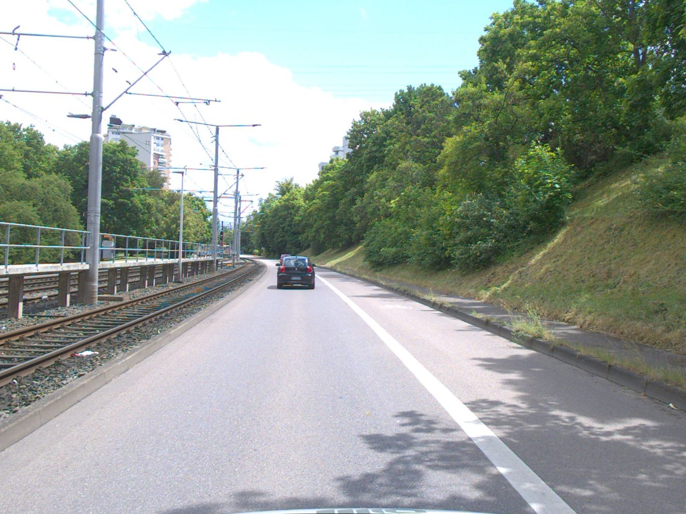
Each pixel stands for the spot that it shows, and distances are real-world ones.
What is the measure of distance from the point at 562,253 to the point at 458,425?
1568cm

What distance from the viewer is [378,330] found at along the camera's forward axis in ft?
47.1

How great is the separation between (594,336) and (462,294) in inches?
478

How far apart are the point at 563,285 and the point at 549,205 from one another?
279 inches

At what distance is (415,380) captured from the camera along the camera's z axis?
870cm

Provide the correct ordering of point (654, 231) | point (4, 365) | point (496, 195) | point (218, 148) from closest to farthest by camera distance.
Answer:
point (4, 365) → point (654, 231) → point (496, 195) → point (218, 148)

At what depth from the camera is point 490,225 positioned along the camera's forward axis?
26.3 meters

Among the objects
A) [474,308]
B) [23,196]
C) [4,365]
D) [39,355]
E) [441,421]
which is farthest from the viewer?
[23,196]

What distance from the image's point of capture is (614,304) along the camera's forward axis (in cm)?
1354

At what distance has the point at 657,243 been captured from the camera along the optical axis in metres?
15.8

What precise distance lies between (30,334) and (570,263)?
1376cm

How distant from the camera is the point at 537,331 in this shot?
12083mm

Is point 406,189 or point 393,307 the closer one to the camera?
point 393,307

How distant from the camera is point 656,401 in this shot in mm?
7517

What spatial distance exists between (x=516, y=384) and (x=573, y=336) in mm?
4100

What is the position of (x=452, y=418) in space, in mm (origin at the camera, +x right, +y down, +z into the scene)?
(1043, 1471, 6626)

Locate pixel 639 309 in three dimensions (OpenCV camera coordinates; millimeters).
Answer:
(5289, 888, 12390)

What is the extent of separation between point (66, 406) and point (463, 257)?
2215cm

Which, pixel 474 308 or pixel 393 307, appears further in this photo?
pixel 393 307

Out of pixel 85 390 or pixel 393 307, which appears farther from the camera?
pixel 393 307

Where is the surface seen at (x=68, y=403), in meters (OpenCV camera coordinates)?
(-2.68, 1.36, 6.73)

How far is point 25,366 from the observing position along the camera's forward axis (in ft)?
28.1

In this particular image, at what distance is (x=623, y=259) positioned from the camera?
16.3m
